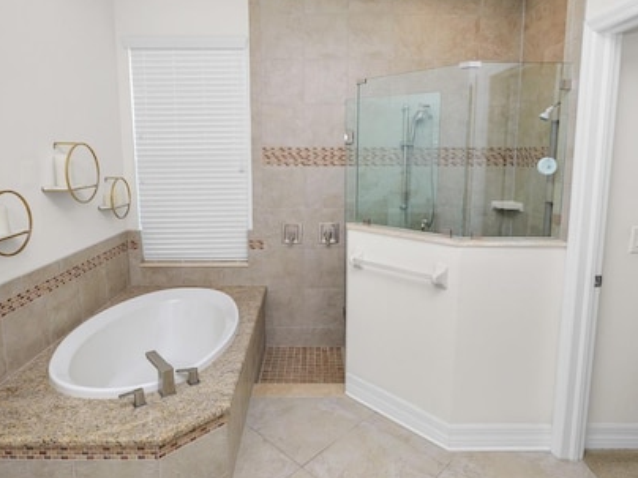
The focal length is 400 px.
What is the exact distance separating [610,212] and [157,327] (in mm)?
2639

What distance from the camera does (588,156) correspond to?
169 centimetres

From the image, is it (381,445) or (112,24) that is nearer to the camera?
(381,445)

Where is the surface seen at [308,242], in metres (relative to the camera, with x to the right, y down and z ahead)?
(-0.08, 0.01, 2.98)

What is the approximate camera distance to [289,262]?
9.89 ft

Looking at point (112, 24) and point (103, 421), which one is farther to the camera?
point (112, 24)

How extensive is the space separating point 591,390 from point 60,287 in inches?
108

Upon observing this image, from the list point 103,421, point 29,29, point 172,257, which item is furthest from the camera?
point 172,257

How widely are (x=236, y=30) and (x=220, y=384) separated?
2.25 m

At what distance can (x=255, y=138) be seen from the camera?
111 inches

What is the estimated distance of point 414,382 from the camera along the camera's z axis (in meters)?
2.15

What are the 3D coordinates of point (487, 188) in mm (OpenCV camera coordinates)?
(820, -253, 1972)

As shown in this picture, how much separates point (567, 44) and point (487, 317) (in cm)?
130

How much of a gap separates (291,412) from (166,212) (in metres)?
1.65

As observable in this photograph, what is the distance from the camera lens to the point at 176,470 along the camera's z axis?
62.0 inches

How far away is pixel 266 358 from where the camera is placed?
297 centimetres

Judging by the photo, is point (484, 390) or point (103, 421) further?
point (484, 390)

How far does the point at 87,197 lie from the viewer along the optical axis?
7.93 feet

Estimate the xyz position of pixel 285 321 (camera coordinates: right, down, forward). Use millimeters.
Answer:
(-261, 613, 3096)

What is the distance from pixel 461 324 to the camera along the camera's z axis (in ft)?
6.37

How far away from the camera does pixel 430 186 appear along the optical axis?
7.00 feet

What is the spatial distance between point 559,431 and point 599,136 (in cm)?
136

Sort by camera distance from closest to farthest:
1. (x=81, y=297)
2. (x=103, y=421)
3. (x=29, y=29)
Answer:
(x=103, y=421)
(x=29, y=29)
(x=81, y=297)
